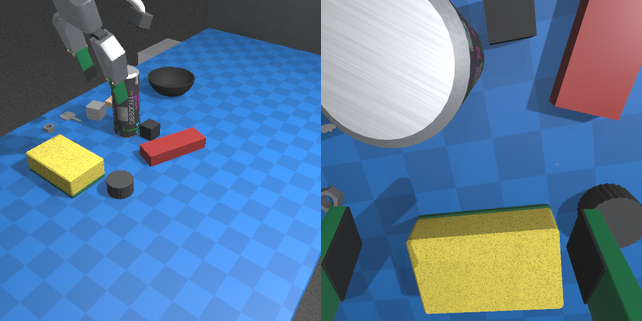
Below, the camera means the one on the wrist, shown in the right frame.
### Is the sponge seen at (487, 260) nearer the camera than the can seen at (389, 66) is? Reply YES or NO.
NO

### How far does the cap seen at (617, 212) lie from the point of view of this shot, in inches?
It's 8.5 inches away.

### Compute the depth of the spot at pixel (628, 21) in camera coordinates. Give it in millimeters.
That's 175 millimeters.

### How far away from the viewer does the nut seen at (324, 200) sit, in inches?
The depth is 9.8 inches.

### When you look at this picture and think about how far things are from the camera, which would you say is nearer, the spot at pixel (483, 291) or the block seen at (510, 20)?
The block seen at (510, 20) is closer.

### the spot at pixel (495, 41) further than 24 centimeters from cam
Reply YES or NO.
NO

